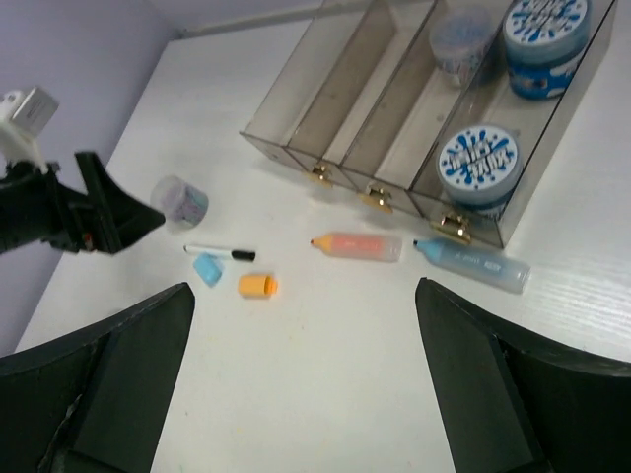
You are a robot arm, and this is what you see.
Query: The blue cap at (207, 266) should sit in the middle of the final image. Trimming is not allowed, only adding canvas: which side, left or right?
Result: left
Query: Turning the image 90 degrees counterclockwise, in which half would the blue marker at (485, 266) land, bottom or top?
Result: top
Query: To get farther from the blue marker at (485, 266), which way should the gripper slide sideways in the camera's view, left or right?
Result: left
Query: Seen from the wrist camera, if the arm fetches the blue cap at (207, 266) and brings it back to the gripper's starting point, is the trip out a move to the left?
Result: yes
